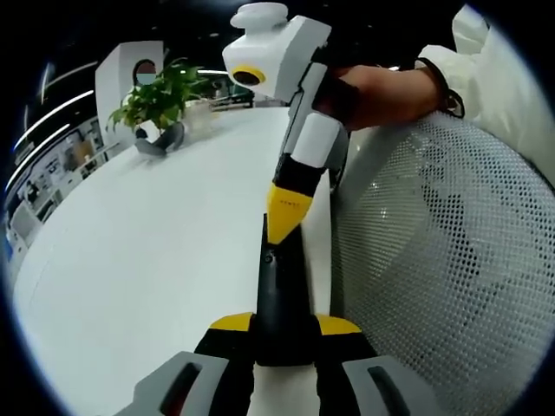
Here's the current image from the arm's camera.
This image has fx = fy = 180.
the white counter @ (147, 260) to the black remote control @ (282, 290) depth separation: 45 millimeters
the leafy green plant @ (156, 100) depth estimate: 361 millimeters
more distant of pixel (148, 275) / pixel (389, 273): pixel (148, 275)
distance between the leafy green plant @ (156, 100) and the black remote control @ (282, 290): 635 millimeters
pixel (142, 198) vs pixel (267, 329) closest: pixel (267, 329)
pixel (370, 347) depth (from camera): 65 millimeters
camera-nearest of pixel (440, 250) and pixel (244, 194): pixel (440, 250)
